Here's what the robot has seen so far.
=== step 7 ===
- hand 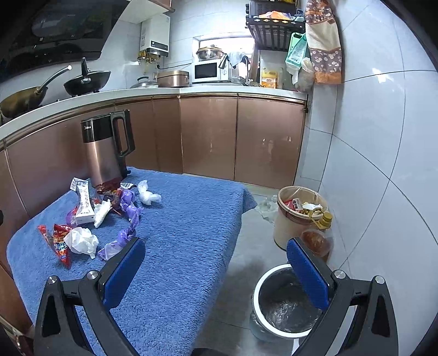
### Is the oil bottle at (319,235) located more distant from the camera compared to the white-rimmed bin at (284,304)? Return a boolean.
true

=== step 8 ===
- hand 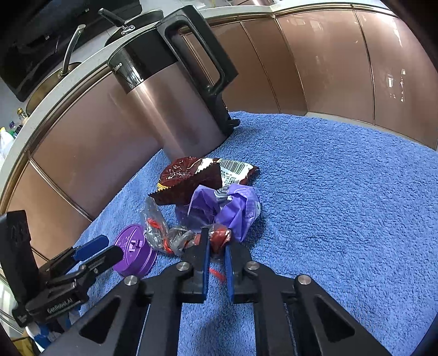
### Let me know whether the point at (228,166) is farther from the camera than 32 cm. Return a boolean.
false

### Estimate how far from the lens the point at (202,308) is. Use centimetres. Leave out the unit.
11.5

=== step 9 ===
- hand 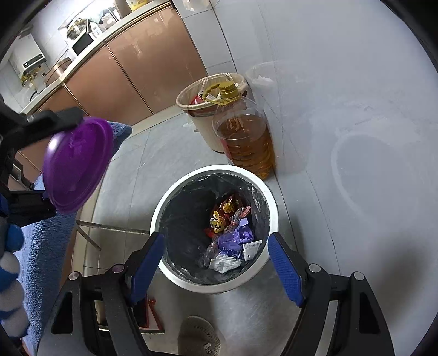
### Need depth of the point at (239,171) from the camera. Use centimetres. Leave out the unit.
32.8

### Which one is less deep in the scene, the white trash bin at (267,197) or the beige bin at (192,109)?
white trash bin

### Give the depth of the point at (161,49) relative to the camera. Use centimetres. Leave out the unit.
65.5

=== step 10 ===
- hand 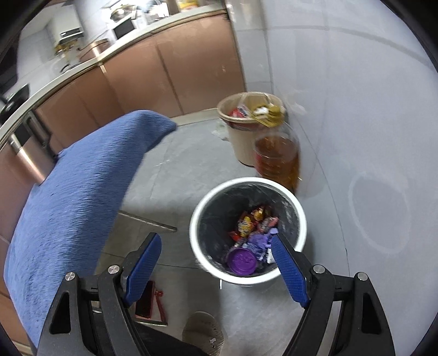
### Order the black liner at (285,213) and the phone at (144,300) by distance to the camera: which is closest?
black liner

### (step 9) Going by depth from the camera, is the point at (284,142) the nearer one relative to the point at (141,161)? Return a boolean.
true

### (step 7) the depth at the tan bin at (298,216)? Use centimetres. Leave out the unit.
66.4

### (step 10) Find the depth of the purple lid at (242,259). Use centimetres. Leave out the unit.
43.6

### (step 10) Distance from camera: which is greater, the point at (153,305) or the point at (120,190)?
point at (153,305)

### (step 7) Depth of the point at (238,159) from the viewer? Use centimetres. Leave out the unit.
120.6

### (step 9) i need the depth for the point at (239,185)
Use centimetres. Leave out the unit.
35.3

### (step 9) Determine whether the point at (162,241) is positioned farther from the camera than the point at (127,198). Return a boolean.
false

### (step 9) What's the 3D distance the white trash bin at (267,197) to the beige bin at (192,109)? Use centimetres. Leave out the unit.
40.4

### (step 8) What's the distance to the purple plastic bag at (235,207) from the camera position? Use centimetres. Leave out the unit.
12.0

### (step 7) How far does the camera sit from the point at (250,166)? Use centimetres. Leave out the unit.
120.2

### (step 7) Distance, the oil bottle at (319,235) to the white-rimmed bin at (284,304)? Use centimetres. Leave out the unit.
32.2

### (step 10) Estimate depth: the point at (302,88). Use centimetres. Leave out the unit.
34.4

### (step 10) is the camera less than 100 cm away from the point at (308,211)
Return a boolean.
true

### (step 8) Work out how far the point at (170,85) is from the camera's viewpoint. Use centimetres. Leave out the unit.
20.7

